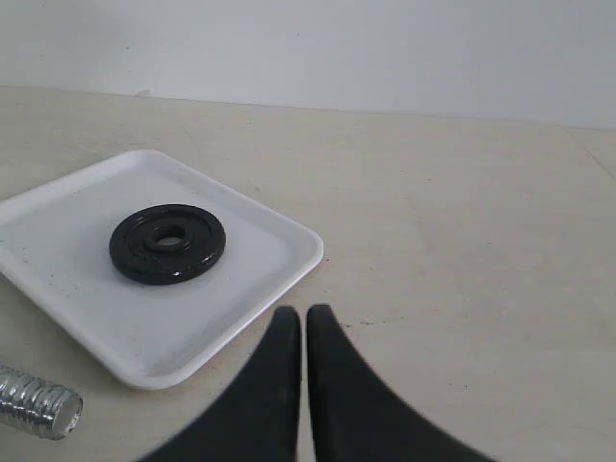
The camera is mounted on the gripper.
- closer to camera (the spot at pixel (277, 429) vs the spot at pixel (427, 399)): the spot at pixel (277, 429)
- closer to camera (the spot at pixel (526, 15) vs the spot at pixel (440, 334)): the spot at pixel (440, 334)
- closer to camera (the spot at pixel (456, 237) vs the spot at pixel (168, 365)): the spot at pixel (168, 365)
